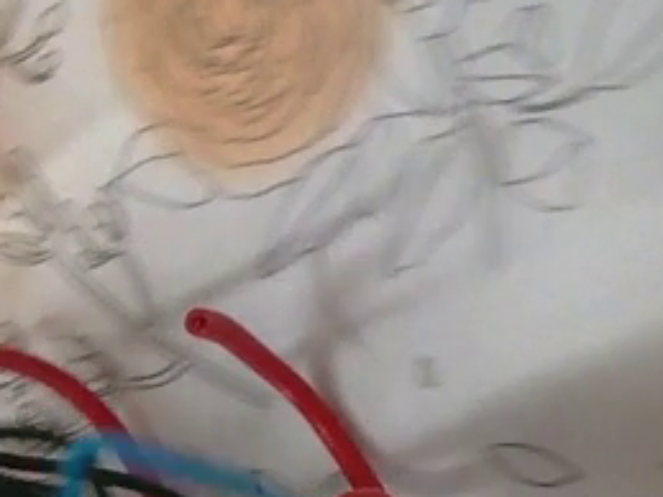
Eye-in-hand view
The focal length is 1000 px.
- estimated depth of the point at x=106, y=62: 128 mm
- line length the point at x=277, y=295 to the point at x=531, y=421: 34 mm
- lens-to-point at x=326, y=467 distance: 117 mm
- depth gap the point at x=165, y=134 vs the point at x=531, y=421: 23 mm
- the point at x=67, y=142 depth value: 134 mm
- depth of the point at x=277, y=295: 118 mm
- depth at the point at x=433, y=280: 106 mm
